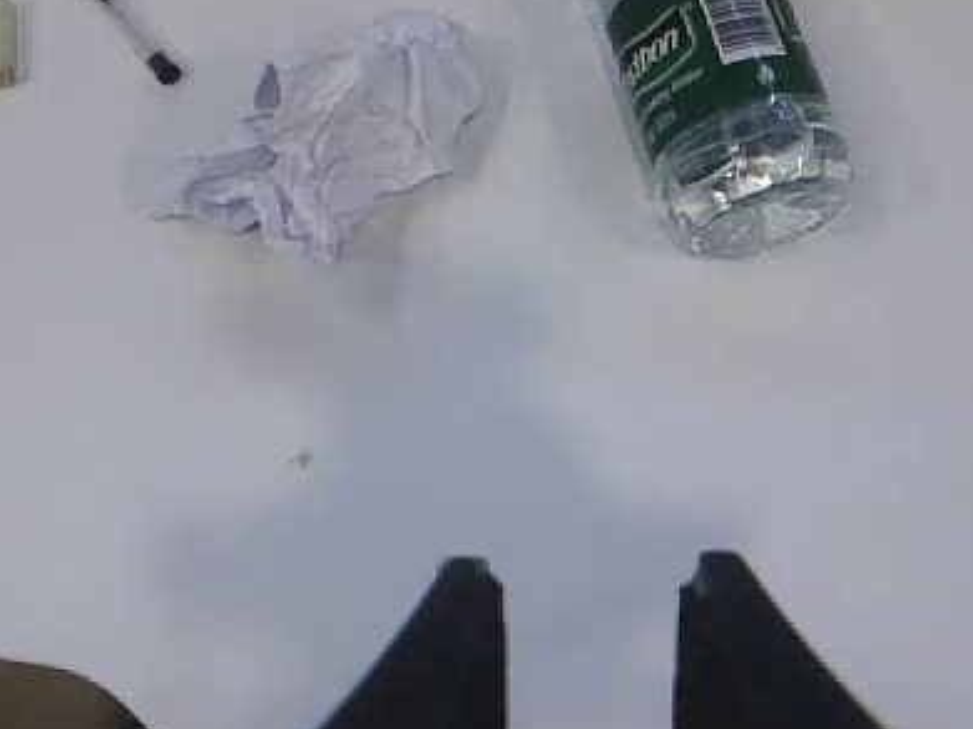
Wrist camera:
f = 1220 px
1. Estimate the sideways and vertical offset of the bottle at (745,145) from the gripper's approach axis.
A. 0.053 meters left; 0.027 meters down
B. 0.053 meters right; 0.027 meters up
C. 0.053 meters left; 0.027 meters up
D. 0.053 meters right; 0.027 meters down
D
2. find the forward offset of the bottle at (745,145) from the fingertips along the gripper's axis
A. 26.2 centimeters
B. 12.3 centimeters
A
